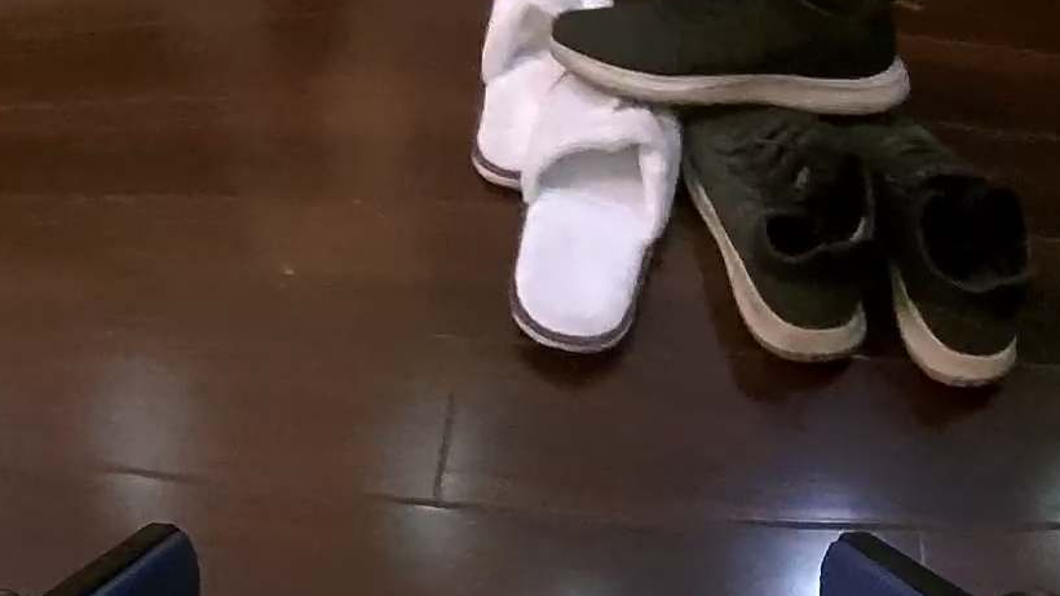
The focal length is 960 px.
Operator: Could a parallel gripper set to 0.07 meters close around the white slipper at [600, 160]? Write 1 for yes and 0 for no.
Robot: 0
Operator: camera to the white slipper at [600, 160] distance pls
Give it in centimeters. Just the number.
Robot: 64.8
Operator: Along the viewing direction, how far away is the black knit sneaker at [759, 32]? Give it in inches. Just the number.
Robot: 24.1
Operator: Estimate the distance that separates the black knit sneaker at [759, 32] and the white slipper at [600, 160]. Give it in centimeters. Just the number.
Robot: 14.0
